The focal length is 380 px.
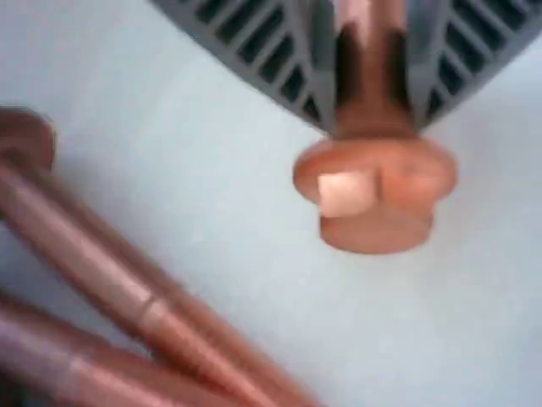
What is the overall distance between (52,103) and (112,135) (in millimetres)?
20

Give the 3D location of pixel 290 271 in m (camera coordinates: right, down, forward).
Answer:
(0.007, 0.027, 0.148)

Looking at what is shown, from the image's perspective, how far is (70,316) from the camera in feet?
0.450

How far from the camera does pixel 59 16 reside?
4.61 inches

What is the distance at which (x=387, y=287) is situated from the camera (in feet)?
0.509

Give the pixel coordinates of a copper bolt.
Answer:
(372, 195)

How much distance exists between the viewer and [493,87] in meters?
0.143

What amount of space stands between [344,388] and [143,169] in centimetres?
12.1

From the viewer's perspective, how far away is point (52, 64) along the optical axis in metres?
0.120

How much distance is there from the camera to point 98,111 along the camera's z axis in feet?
0.409

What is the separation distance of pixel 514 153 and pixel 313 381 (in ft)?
0.401

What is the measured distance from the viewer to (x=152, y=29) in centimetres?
12.2

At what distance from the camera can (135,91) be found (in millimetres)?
125

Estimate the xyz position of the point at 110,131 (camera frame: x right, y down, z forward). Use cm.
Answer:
(-5.3, -2.3, 12.6)

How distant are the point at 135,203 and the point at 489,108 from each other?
0.135m
